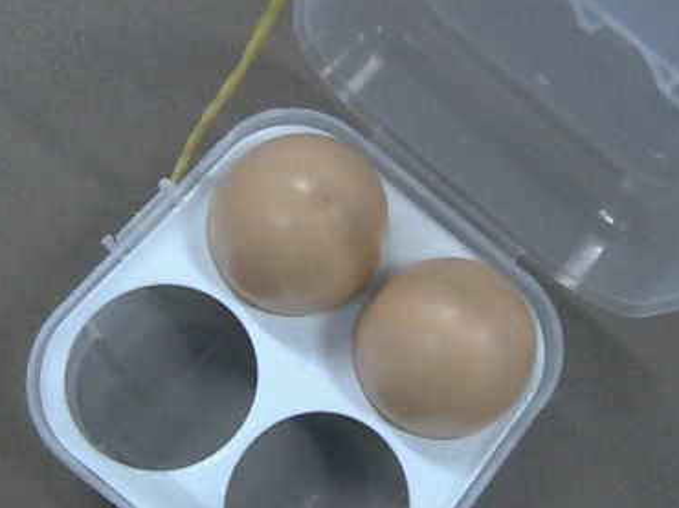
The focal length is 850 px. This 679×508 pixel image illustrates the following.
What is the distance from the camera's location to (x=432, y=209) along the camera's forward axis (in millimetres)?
214

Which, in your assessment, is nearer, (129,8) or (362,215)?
(362,215)

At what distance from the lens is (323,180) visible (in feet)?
0.617

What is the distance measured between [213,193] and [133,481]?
69 millimetres

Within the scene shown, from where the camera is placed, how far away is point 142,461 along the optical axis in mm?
224

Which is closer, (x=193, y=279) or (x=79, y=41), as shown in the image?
(x=193, y=279)

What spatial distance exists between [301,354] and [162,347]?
45mm

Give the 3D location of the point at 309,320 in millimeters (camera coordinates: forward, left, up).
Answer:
(209, 7, -16)

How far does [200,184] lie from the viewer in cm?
21.0

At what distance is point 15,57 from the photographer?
0.802 feet

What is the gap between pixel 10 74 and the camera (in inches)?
9.58

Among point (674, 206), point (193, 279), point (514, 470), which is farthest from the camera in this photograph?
point (514, 470)

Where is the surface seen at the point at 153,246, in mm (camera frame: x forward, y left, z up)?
(206, 44, 2)

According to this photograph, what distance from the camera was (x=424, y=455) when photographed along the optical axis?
0.204m

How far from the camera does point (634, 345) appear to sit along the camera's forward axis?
0.248 metres

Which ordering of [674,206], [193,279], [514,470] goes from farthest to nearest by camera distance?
[514,470], [193,279], [674,206]

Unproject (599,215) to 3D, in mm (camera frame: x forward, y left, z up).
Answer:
(203, -63, 9)

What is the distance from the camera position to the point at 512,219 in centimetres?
21.0

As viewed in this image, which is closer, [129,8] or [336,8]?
[336,8]

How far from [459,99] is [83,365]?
119mm

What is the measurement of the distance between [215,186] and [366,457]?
0.269 feet

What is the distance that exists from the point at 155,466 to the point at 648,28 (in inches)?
6.50

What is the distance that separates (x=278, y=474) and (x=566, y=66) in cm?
12.6
